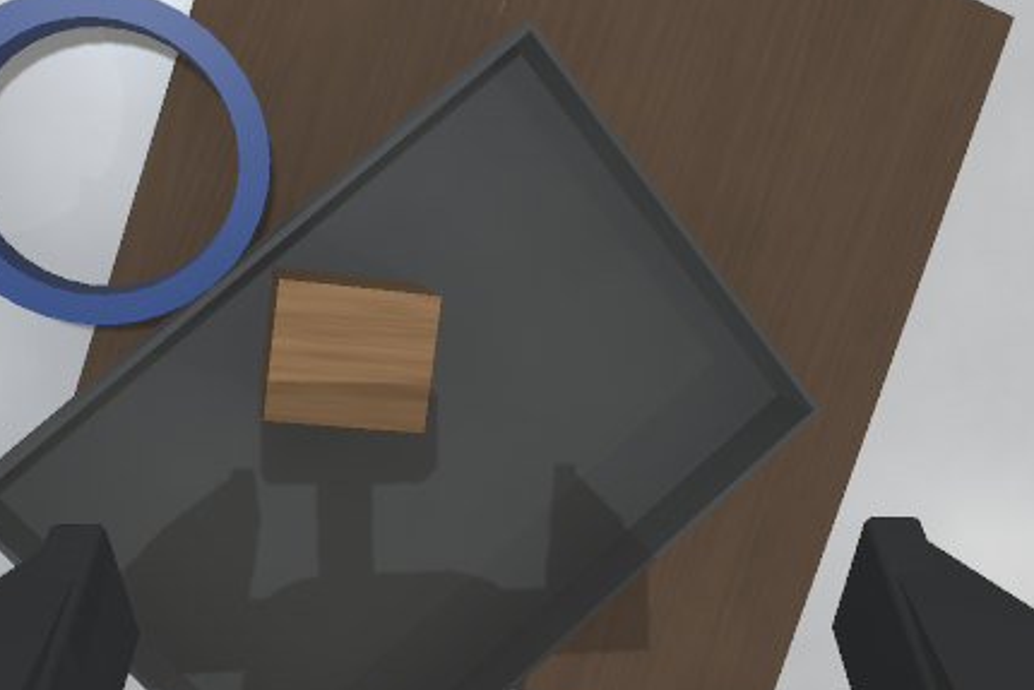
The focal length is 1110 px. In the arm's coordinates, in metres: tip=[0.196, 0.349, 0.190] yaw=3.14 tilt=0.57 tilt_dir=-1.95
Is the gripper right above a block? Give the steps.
Block: pixel (347, 349)
Going straight down, the gripper lands at: (333, 335)
Gap right in the picture ≈ 0.004 m
Gap up in the picture ≈ -0.004 m
Picture right, in the arm's axes = (cos(yaw), sin(yaw)) = (cos(3.14), sin(3.14)) = (-1.000, 0.002)
Picture up, in the arm's axes = (-sin(yaw), cos(yaw)) = (-0.002, -1.000)
Move = gap right × picture right + gap up × picture up = 0.004 × (-1.000, 0.002) + (-0.004) × (-0.002, -1.000) = (-0.004, 0.004) m
Goal = tip + move = (0.196, 0.349) + (-0.004, 0.004) = (0.192, 0.353) m
Distance to move = √((-0.004)² + 0.004²) = 0.006 m
Lined up (within 0.02 m)? 0.006 < 0.02, so yes
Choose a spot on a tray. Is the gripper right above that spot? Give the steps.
Tray: pixel (455, 530)
Going straight down, the gripper lands at: (333, 335)
Gap right in the picture ≈ 0.042 m
Gap up in the picture ≈ -0.073 m
Picture right, in the arm's axes = (cos(yaw), sin(yaw)) = (cos(3.14), sin(3.14)) = (-1.000, 0.002)
Picture up, in the arm's axes = (-sin(yaw), cos(yaw)) = (-0.002, -1.000)
Move = gap right × picture right + gap up × picture up = 0.042 × (-1.000, 0.002) + (-0.073) × (-0.002, -1.000) = (-0.042, 0.073) m
Goal = tip + move = (0.196, 0.349) + (-0.042, 0.073) = (0.154, 0.422) m
Distance to move = √((-0.042)² + 0.073²) = 0.084 m
Lined up (within 0.02 m)? 0.084 ≥ 0.02, so no
